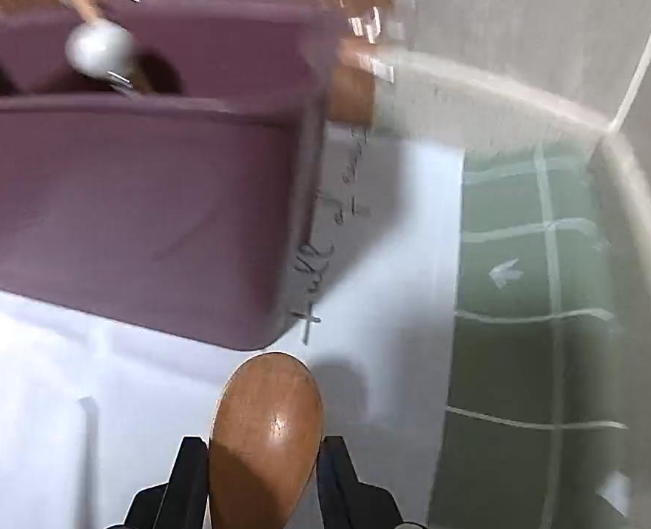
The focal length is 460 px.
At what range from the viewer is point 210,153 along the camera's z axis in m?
0.109

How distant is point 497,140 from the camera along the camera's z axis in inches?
10.38

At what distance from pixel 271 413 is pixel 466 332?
0.115 metres

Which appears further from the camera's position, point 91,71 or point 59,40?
point 59,40

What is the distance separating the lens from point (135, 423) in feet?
0.482

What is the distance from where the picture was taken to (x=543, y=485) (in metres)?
0.143

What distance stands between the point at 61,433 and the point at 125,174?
0.099 m

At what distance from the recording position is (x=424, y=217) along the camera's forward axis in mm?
236

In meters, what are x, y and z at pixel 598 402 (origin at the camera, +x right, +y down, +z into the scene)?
(0.111, 0.049, 0.153)

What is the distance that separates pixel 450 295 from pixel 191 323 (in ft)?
0.375

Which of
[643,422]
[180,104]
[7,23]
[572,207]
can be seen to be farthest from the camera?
[572,207]

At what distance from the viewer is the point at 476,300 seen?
0.202 metres

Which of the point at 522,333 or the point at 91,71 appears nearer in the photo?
the point at 91,71

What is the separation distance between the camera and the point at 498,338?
0.611 feet

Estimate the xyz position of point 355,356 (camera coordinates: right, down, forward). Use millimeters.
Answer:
(12, 36, 176)

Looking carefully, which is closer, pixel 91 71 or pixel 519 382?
pixel 91 71

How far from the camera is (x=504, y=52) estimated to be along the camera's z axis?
0.770 feet

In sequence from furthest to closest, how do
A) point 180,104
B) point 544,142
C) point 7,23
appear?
point 544,142
point 7,23
point 180,104

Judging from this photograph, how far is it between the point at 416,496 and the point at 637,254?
14.7cm

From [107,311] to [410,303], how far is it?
12.9 centimetres

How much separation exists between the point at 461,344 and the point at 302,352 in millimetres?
68

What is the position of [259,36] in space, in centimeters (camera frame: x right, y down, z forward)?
(-2.2, -8.6, 15.5)

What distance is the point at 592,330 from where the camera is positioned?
17.1 cm
